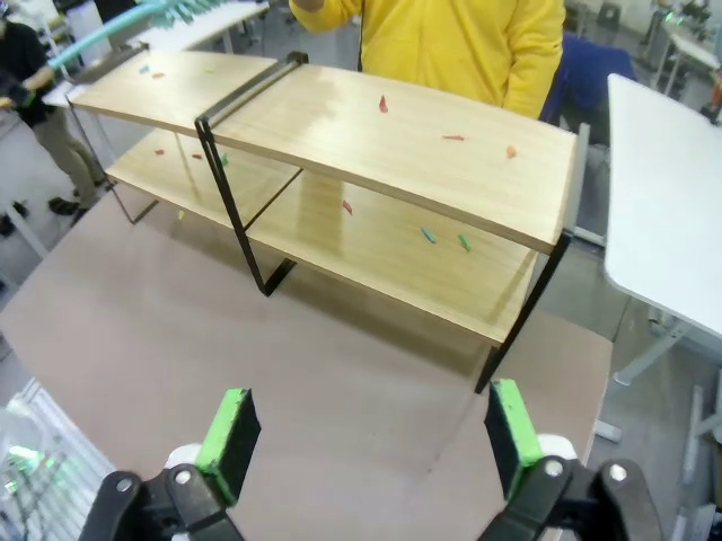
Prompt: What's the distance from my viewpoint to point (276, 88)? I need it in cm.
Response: ~48.8 cm

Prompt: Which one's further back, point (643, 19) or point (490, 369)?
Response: Point (643, 19)

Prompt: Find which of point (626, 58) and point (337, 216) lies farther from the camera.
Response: Point (626, 58)

